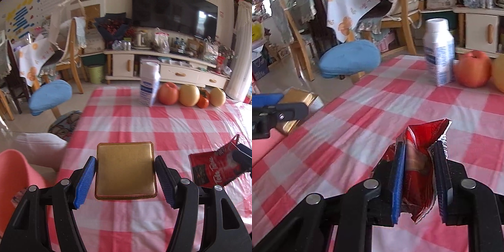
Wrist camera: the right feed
**what depth is the red wrapper at <421, 154> at
(in meters) Digits only.**
0.114

**depth of point <269, 73>
(in meters) Digits only.**
2.777

**Give me the depth of point <375, 152>. (in meters) Digits only.**
0.288

**Which has the larger depth value, point <326, 191> or point <278, 19>?**
point <278, 19>

**What's the depth to point <486, 184>, in meters? Digits only.**
0.196

**Guess how far point <398, 40> is from the lens. (in meters) Digits only.**
1.942

**How far back from the lens is point <340, 168>, in meters? Digits only.**
0.282

